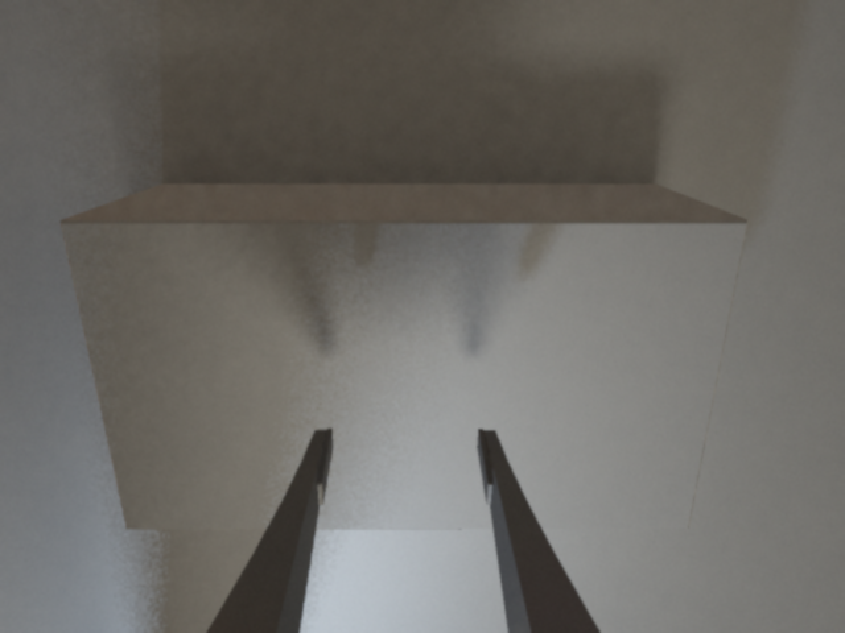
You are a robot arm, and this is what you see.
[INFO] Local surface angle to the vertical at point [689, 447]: 90 degrees
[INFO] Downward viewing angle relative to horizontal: 69 degrees
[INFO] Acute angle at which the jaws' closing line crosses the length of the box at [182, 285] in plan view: 1 degree
